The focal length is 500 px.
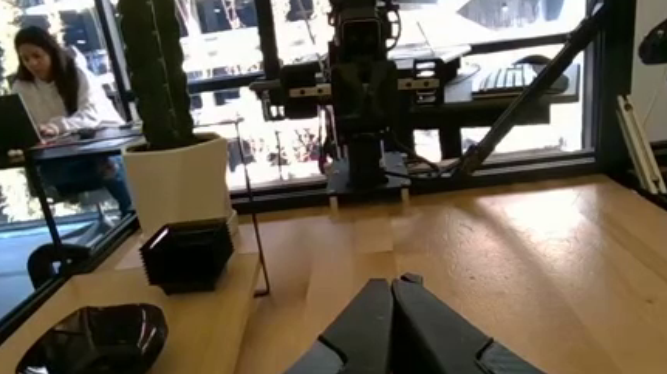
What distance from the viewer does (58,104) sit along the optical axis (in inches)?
97.63

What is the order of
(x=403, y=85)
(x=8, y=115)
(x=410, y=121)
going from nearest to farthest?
(x=403, y=85)
(x=410, y=121)
(x=8, y=115)

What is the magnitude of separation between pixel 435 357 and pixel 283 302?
451mm

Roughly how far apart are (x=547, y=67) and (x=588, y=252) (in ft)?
1.053

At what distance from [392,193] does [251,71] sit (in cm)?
272.4

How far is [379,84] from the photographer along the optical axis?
1.839 feet

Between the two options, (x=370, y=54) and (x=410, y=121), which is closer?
(x=370, y=54)

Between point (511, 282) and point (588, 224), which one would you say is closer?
point (511, 282)

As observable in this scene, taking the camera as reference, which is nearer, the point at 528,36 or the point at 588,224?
the point at 588,224

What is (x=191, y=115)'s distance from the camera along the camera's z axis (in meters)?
0.654

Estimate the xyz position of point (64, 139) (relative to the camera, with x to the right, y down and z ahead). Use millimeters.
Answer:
(-1172, -204, 2200)

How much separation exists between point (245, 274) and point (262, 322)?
0.049 metres

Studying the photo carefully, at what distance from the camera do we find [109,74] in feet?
10.414

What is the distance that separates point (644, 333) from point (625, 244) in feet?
0.538

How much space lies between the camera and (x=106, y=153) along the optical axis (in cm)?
186.8

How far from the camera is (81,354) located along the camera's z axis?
33.0cm

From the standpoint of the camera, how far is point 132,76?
607mm

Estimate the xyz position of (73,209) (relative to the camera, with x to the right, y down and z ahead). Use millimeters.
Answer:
(-1595, 139, 3081)

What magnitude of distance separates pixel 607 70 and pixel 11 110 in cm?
215.9

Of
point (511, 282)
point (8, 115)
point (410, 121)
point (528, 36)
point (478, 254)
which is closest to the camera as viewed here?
point (511, 282)

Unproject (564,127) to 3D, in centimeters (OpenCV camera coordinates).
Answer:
(42.5, -11.0, 91.9)

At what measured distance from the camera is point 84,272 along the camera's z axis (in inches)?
24.37

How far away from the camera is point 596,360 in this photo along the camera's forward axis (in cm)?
35.4
